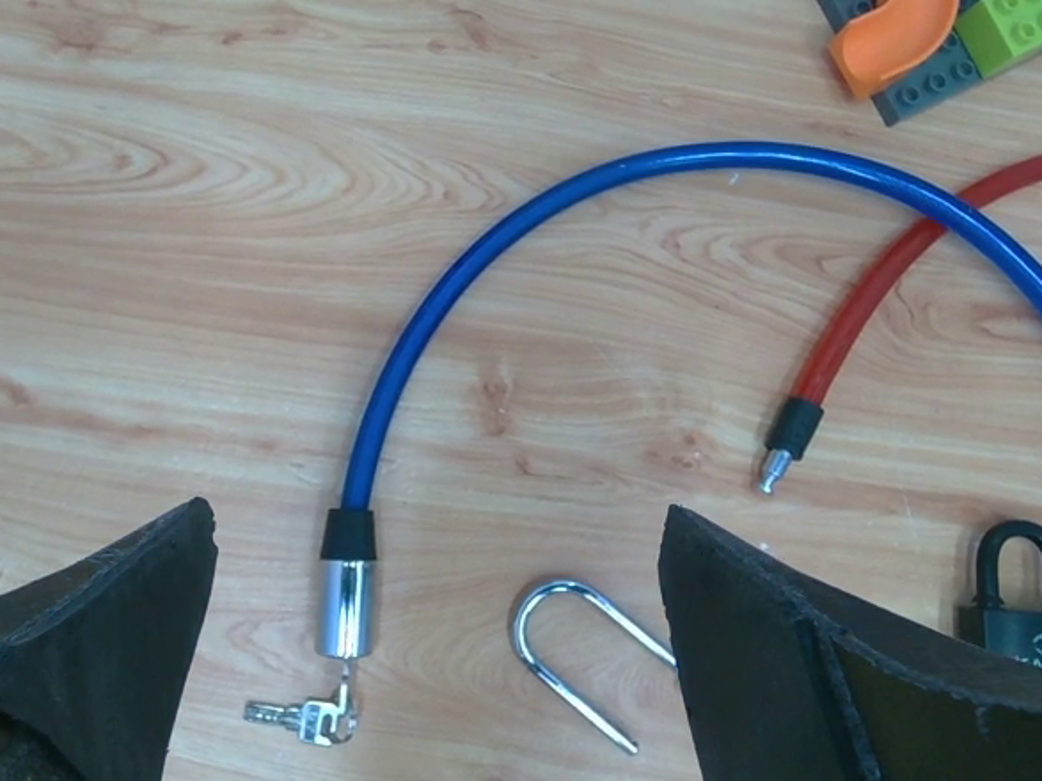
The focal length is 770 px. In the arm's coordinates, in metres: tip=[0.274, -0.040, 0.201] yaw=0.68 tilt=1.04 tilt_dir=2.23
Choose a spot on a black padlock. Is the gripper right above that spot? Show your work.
Black padlock: at (1039, 638)
Going straight down, the gripper lands at: (413, 537)
Gap right in the image ≈ 0.269 m
Gap up in the image ≈ -0.039 m
Image right, in the arm's axes = (cos(yaw), sin(yaw)) = (cos(0.68), sin(0.68)) = (0.778, 0.629)
Image up, in the arm's axes = (-sin(yaw), cos(yaw)) = (-0.629, 0.778)
Move = gap right × image right + gap up × image up = 0.269 × (0.778, 0.629) + (-0.039) × (-0.629, 0.778) = (0.234, 0.139) m
New position = tip + move = (0.274, -0.040) + (0.234, 0.139) = (0.508, 0.099) m
Distance to move = √(0.234² + 0.139²) = 0.272 m
Lined up (within 0.02 m)? 0.272 ≥ 0.02, so no
